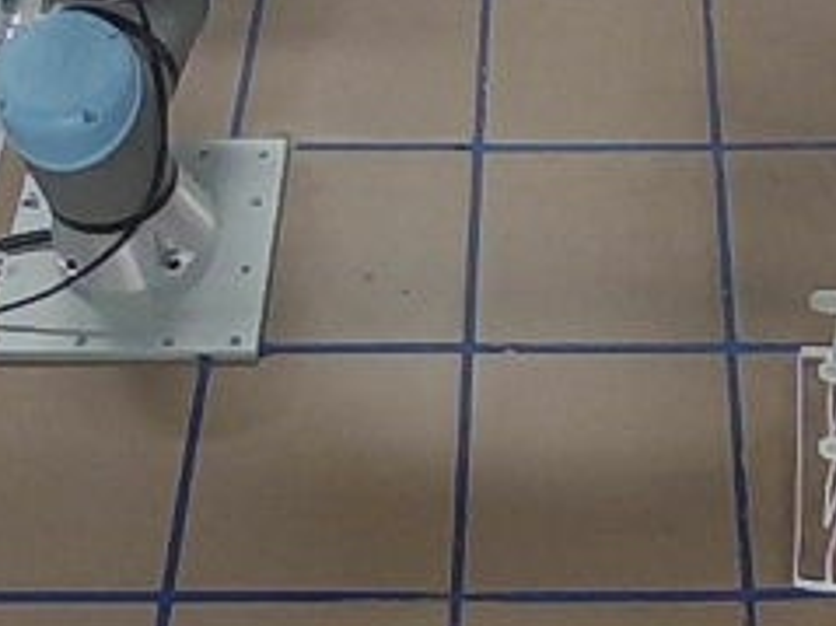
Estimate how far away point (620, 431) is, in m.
1.141
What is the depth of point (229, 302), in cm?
119.2
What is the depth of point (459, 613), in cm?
105.4
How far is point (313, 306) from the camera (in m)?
1.211
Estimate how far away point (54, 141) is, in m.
1.024
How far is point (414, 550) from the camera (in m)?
1.084
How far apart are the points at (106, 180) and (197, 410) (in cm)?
21.4
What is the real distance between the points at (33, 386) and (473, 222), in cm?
43.1
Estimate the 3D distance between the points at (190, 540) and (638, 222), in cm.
50.9
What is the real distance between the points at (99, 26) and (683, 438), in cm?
59.2
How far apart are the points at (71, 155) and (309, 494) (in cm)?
33.6
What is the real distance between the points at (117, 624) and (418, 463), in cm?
27.8
